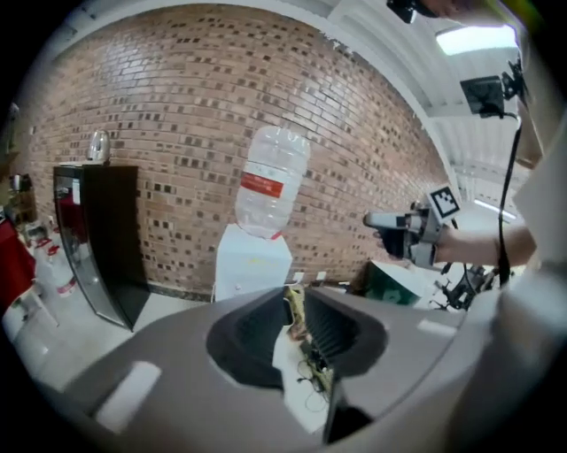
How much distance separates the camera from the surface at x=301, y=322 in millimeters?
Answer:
Roughly 832 millimetres.
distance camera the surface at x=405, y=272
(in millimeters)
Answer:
Roughly 1337 millimetres.
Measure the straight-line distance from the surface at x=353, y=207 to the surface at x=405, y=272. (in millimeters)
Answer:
Roughly 1227 millimetres.
